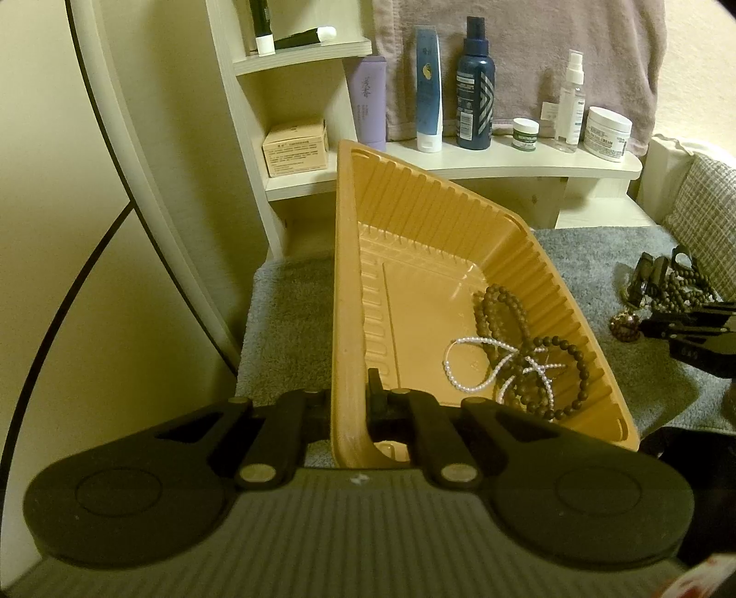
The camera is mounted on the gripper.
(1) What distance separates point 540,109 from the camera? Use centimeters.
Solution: It's 33.9 centimeters away.
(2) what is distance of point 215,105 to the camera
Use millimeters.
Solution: Looks like 333 millimeters.
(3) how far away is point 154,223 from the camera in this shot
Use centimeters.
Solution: It's roughly 37.2 centimeters from the lens.
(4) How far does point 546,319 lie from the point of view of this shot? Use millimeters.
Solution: It's about 259 millimeters away.
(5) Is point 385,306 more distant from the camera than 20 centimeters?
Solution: yes
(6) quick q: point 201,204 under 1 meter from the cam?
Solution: yes
